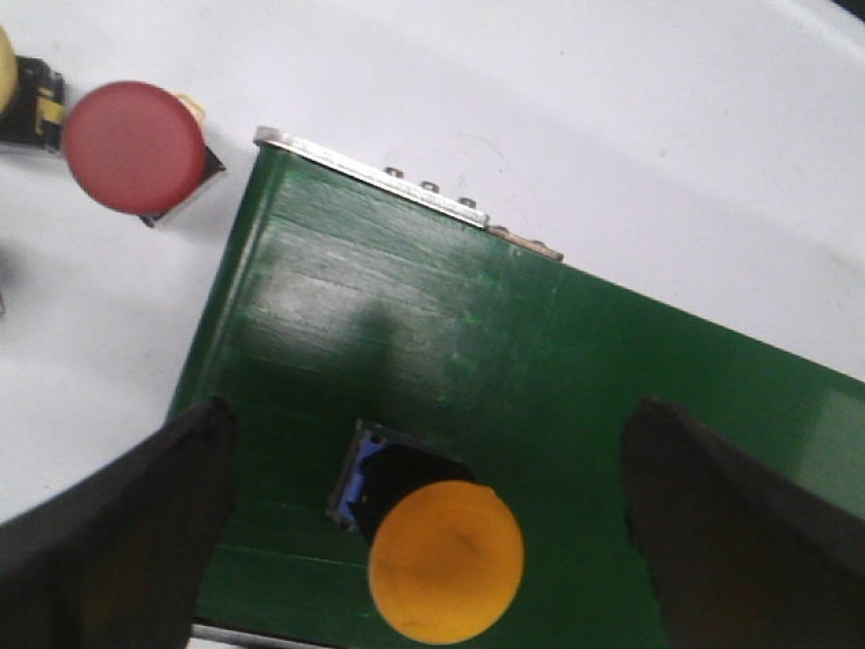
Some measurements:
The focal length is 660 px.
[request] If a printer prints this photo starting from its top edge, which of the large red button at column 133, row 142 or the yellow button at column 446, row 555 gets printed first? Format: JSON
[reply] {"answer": "the large red button"}
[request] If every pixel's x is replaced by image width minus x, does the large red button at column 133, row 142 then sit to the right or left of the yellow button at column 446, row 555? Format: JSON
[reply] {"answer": "right"}
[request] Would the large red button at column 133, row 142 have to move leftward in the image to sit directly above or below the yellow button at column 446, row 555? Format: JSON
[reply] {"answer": "no"}
